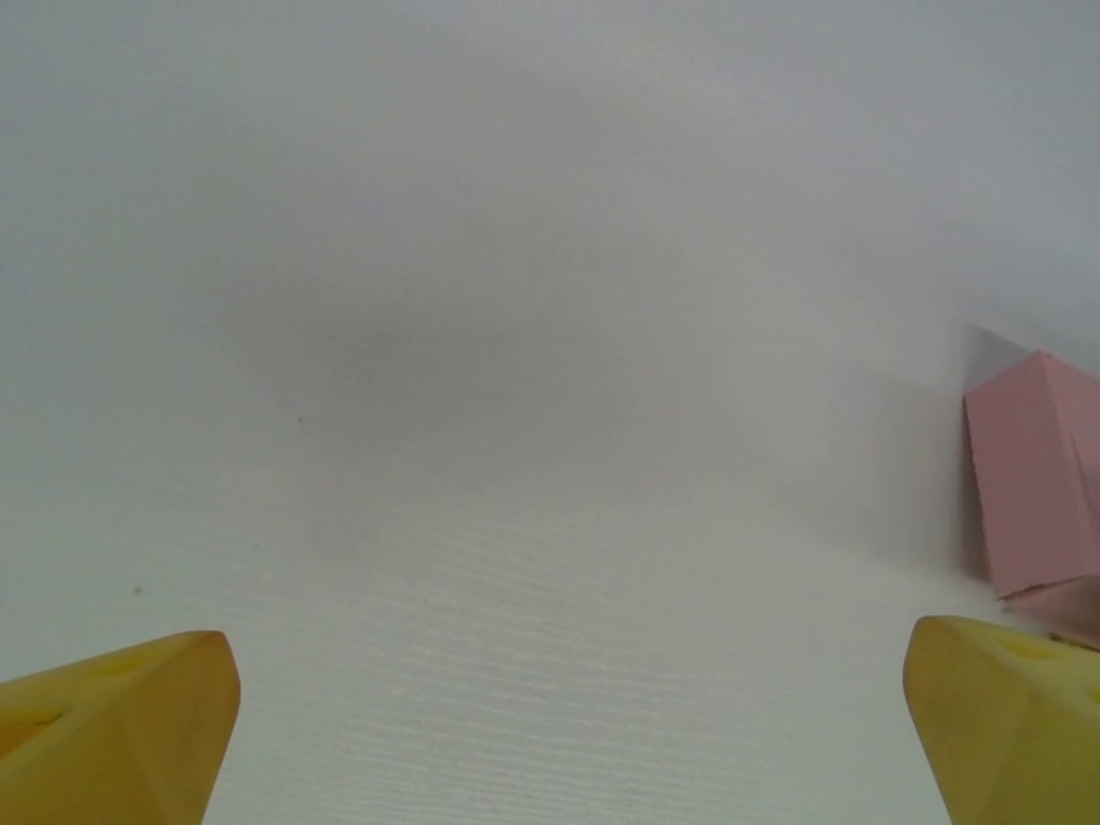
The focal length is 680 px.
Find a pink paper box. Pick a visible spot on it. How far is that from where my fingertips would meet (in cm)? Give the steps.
Where the fingertips would meet: at (558, 662), depth ≈ 9.3 cm
Pink paper box: at (1033, 416), depth ≈ 29.1 cm
Ahead = object depth - fingertip depth = 29.1 - 9.3 = 19.8 cm
Right of the fingertips ≈ 21.1 cm
Down from the fingertips ≈ -3.3 cm
Total distance = √(ahead² + right² + down²) = √(19.8² + 21.1² + (-3.3)²) = 29.1 cm
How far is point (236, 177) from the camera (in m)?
0.232
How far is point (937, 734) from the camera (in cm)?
8.6
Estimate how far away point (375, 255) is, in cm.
24.3
